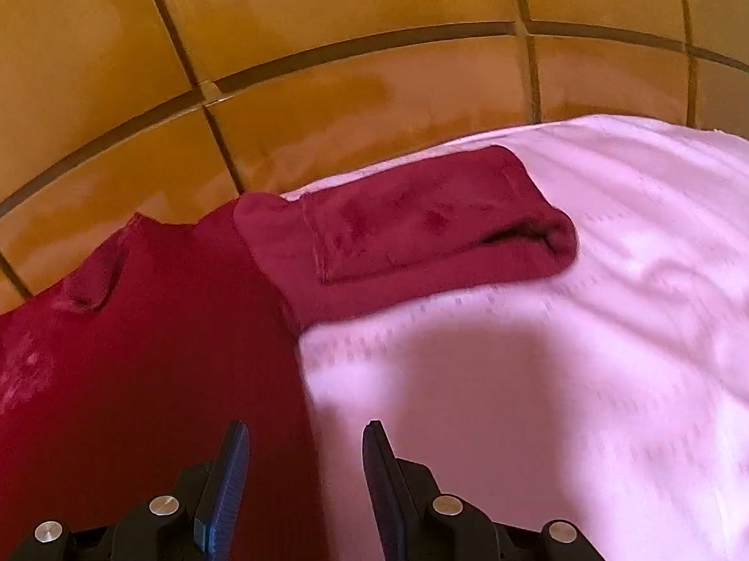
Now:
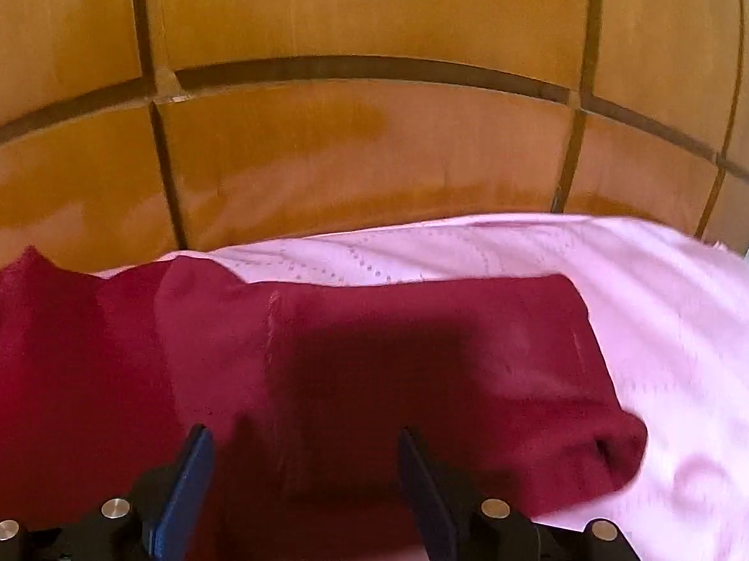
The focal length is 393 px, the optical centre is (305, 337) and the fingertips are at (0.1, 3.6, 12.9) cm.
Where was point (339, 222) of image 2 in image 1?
[356, 164]
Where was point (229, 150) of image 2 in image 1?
[267, 129]
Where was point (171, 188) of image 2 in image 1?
[232, 165]
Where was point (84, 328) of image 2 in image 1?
[188, 244]
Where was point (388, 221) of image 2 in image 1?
[393, 156]
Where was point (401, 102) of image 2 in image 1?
[380, 68]
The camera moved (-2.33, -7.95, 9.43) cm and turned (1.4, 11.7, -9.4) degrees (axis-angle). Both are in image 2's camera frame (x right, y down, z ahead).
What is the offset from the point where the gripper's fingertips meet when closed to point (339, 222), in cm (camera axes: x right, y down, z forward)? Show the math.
Match in image 1: (356, 164)
Lens distortion: too large to triangulate
Estimated depth ≈ 33.7 cm
Right of the camera ≈ 3.0 cm
Down from the camera ≈ -10.2 cm
Offset = (right, down, depth) − fingertips = (3.0, -10.2, 33.7) − (0.1, 3.6, 12.9) = (2.9, -13.8, 20.8) cm
Between the fingers? no
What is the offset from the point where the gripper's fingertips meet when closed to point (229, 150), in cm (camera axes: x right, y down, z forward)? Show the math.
Match in image 1: (267, 129)
Lens distortion: too large to triangulate
Estimated depth ≈ 27.7 cm
Right of the camera ≈ -5.9 cm
Down from the camera ≈ -14.5 cm
Offset = (right, down, depth) − fingertips = (-5.9, -14.5, 27.7) − (0.1, 3.6, 12.9) = (-6.0, -18.1, 14.8) cm
Between the fingers? no
